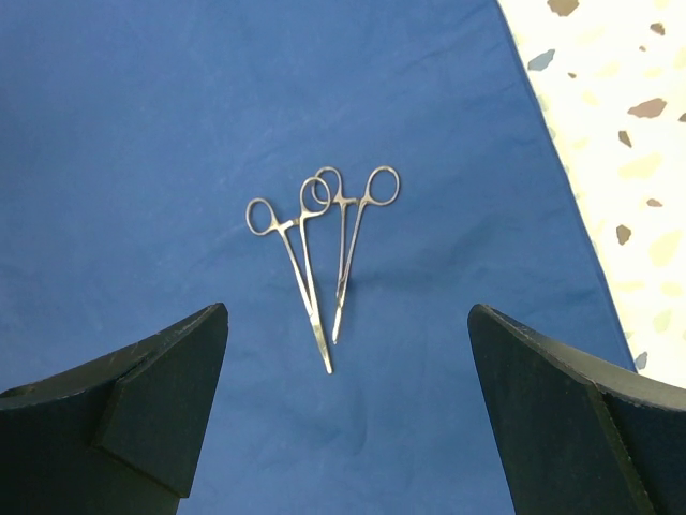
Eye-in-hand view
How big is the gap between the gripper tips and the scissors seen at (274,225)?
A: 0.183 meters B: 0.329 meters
A
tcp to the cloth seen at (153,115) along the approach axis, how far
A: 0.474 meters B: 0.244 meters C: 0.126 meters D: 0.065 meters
B
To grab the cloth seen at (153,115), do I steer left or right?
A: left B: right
A
